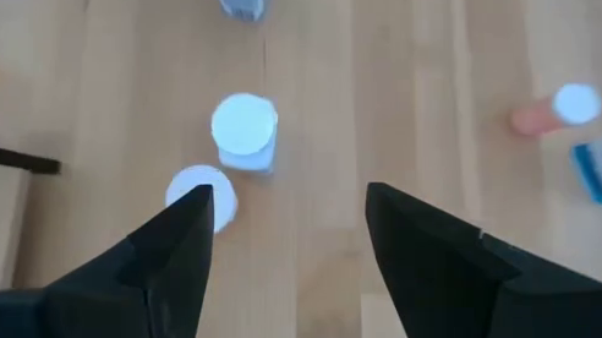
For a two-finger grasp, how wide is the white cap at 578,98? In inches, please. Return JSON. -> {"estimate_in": 1.1}
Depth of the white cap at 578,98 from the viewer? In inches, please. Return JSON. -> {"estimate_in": 9.8}
